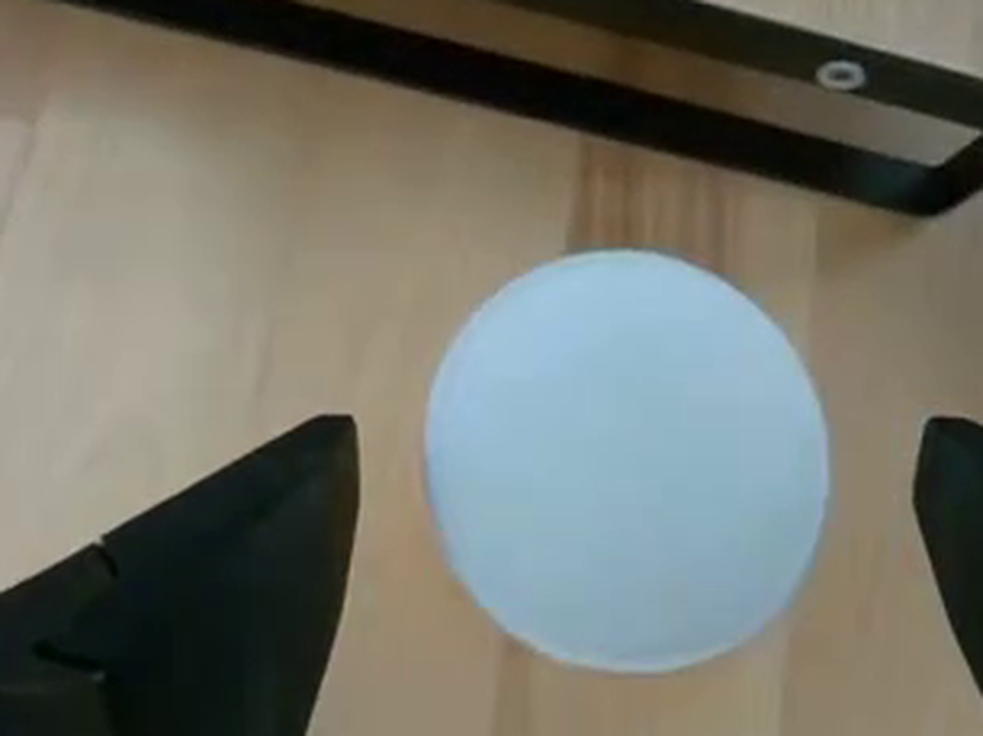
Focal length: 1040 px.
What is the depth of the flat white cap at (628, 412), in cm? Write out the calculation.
Physical size ~ 4.5 cm
Opposite edges: (628, 249), (628, 673)
Size in the image = 673 - 249 = 424 px
Depth = focal length * physical size / size in the image = 1040 * 4.5 / 424 = 11.0 cm
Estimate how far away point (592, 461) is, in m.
0.110
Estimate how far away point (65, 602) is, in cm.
6.7
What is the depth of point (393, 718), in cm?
16.1
